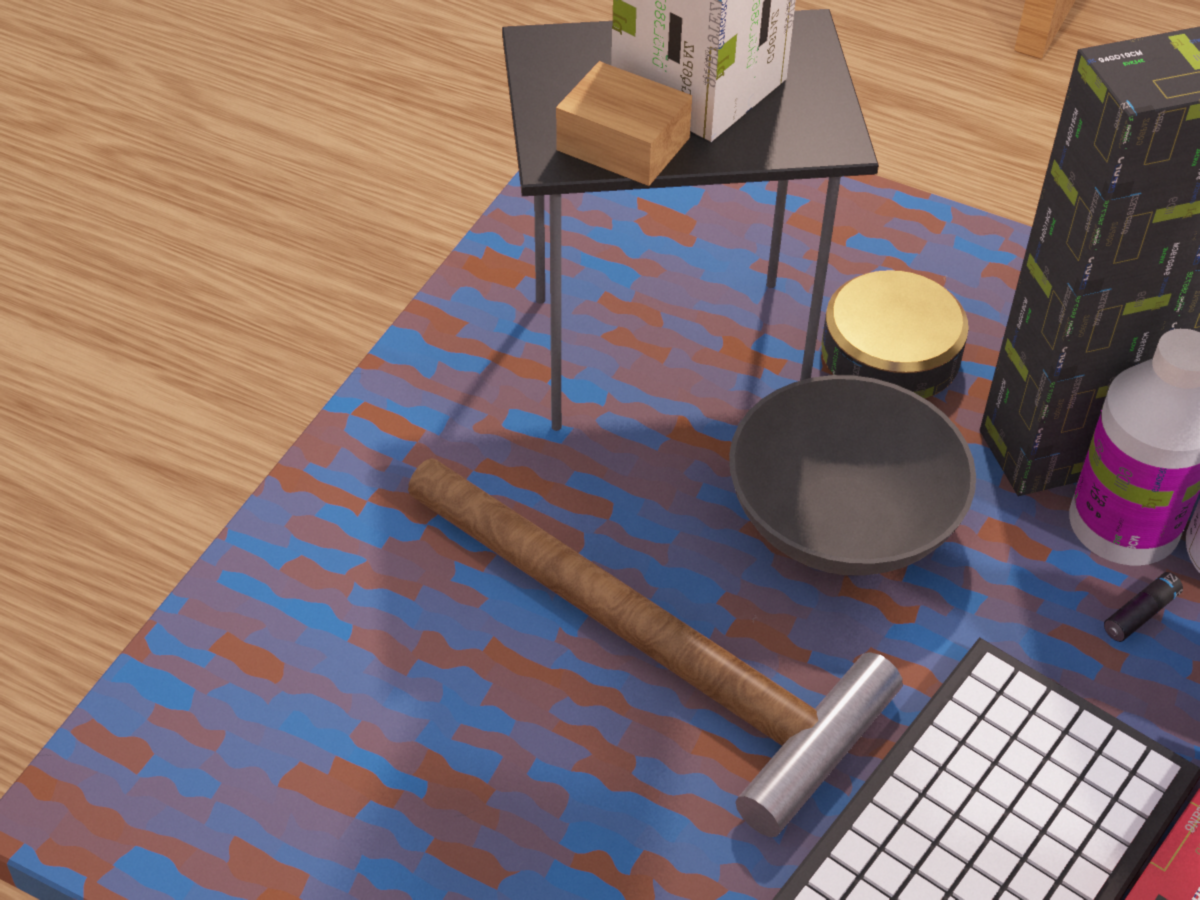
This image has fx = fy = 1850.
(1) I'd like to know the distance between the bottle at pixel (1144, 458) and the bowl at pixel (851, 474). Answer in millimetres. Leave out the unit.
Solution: 171
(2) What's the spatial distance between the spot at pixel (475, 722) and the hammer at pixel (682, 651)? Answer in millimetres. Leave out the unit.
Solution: 113
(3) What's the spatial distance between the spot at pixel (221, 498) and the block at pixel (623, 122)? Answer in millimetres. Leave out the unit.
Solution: 1004
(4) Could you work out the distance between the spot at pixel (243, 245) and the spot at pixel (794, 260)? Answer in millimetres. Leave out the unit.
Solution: 1022
